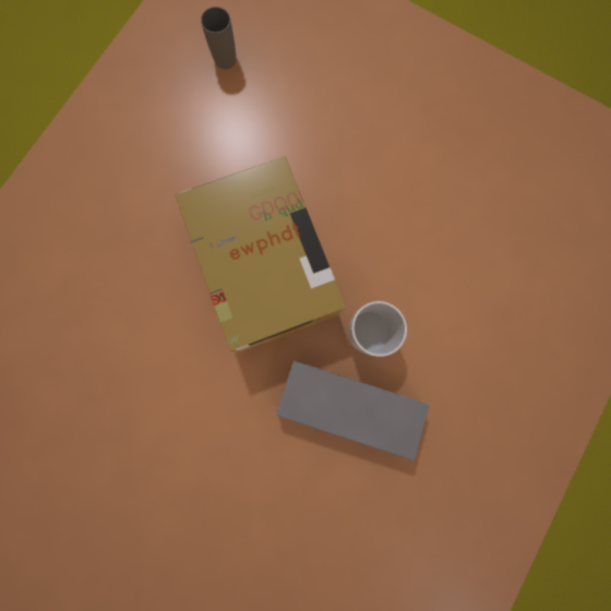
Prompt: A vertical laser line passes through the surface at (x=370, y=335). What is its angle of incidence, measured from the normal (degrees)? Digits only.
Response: 0

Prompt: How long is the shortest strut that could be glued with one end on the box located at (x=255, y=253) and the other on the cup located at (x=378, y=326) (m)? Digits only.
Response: 0.011

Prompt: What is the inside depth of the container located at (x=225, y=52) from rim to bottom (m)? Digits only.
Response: 0.050

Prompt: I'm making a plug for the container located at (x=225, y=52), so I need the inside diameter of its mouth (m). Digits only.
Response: 0.030

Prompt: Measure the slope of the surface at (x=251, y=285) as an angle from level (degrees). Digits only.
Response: 0

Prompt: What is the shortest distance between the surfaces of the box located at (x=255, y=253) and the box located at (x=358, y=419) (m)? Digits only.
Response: 0.029

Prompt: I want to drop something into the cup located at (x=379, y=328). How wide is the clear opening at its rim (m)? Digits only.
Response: 0.049

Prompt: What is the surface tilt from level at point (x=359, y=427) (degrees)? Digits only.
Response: 0

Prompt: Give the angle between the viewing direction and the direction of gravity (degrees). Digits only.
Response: 8

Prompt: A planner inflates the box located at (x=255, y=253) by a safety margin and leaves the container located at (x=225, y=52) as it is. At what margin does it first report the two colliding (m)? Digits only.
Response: 0.162

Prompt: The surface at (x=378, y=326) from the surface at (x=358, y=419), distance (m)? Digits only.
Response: 0.102

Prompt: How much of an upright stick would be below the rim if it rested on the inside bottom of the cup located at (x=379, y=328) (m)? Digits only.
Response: 0.051

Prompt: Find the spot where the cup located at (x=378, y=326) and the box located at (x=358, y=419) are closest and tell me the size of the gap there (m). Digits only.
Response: 0.029

